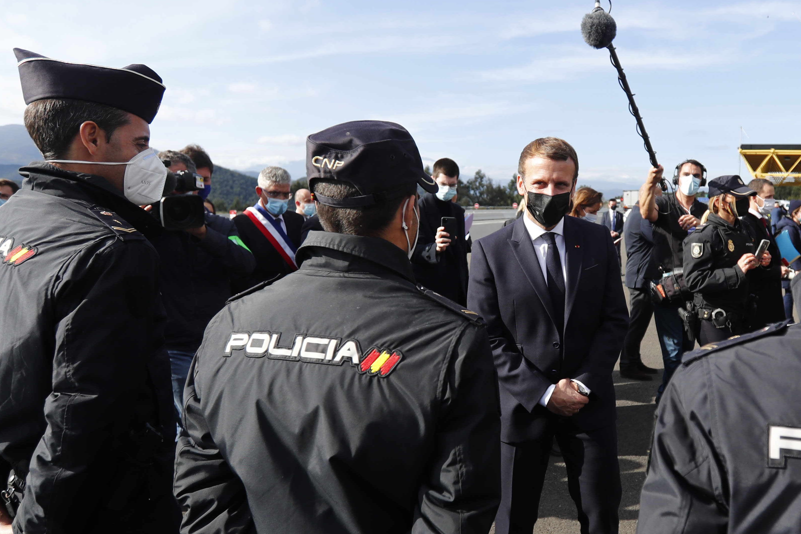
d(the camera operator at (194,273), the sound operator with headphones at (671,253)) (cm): 283
